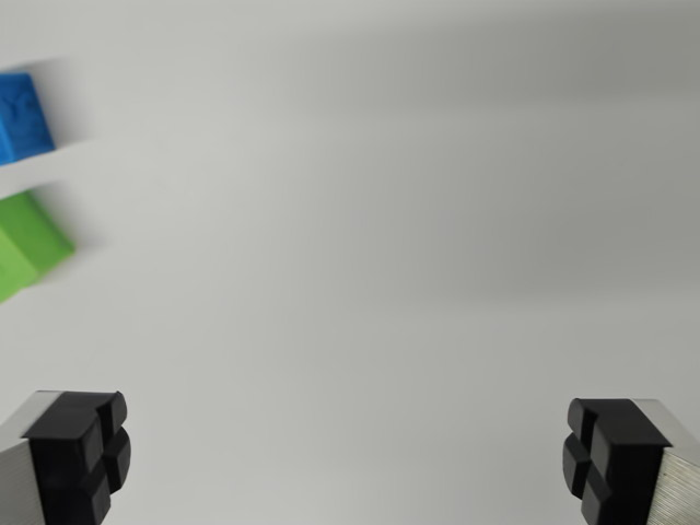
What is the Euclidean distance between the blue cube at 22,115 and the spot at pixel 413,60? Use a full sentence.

Measured in 3D, the distance from the blue cube at 22,115 to the spot at pixel 413,60 is 25.3cm.

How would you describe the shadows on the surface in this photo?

Soft and faint

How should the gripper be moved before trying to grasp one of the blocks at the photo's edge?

Move it toward the left side of the view so the block sits between the two fingers before closing them gently.

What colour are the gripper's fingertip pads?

The gripper's fingertip pads are black.

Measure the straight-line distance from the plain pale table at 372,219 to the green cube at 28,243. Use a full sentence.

The Euclidean distance from the plain pale table at 372,219 to the green cube at 28,243 measures 22.9cm.

